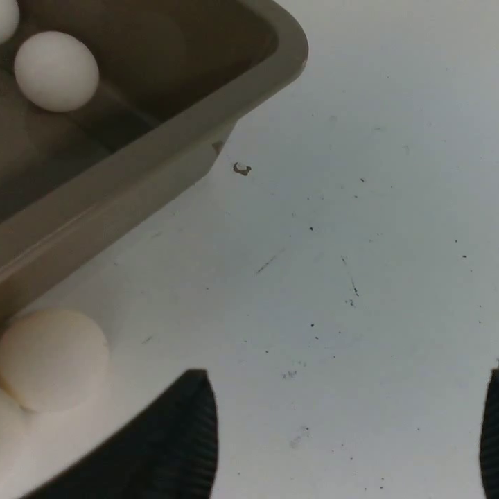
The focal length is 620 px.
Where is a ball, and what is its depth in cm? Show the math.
Pixel: (56, 66)
Opposite edges: (33, 102), (79, 40)
Size in pixels = √((79 - 33)² + (102 - 40)²) = 77 px
Physical size ≈ 4.0 cm
Depth = focal length · physical size / size in pixels = 620 · 4.0 / 77 = 32.2 cm
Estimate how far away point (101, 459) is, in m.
0.083
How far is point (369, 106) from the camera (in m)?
0.422
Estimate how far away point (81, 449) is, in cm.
24.8
